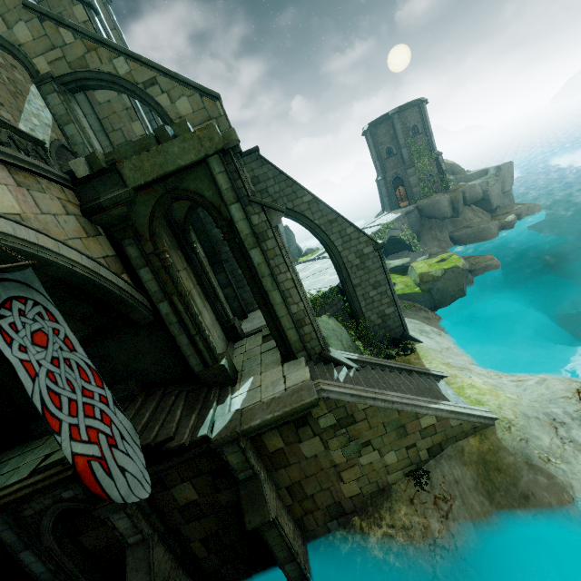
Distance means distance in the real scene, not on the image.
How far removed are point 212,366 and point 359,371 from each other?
5.20 metres

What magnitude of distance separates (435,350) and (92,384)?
14028 mm

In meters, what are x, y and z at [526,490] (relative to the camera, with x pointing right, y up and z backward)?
(6.53, -5.55, -8.05)

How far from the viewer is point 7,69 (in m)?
15.2

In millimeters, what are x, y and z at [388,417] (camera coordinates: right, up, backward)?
(2890, -3750, -8602)

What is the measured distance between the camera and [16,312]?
4.88m

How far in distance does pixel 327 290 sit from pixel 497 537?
10.6m

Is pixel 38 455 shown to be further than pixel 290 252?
No

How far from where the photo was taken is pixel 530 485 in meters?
8.05

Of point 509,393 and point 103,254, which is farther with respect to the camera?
point 509,393

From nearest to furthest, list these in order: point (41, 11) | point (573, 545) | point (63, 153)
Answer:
point (573, 545), point (41, 11), point (63, 153)

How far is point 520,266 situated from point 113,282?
31737mm

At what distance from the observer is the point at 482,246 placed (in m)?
28.1

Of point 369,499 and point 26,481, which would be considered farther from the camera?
point 369,499

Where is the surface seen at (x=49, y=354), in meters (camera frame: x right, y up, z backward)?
(-4.28, -1.14, -5.16)

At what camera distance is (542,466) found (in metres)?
8.16

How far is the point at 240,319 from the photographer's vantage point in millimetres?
17375

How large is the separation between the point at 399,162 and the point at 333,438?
3130 cm

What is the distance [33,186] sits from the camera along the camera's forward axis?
690cm

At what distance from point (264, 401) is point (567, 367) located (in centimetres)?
1268

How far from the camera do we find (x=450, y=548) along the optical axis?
7.91 metres

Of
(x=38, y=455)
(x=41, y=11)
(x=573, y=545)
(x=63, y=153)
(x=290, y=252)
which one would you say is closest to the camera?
(x=573, y=545)

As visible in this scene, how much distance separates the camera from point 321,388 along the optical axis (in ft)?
27.1
